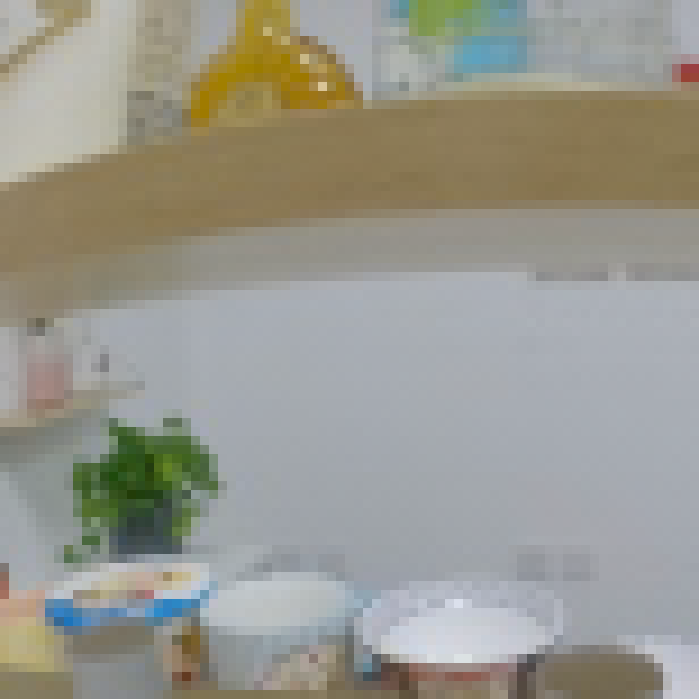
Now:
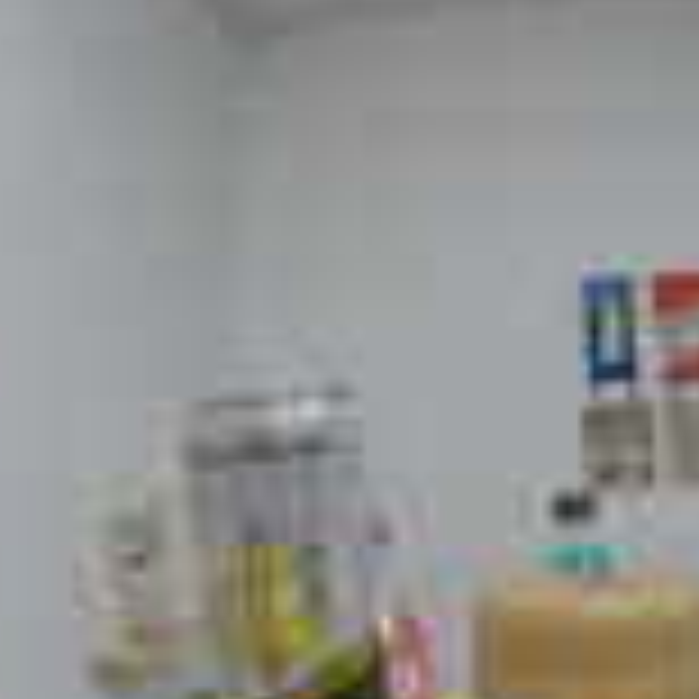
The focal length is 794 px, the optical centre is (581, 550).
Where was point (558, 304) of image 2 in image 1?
hidden
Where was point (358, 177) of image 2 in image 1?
out of view
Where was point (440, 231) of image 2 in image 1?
hidden
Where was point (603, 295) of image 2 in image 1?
hidden
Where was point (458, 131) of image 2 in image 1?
out of view
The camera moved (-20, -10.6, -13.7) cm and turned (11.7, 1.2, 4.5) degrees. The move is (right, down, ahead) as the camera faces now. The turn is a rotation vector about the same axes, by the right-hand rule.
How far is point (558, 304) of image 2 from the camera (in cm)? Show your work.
Match in image 1: hidden, so can't triangulate
Depth by eye: about 200.4 cm
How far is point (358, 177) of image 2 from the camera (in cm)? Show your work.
Match in image 1: out of view, so can't triangulate
Depth by eye: about 196.6 cm
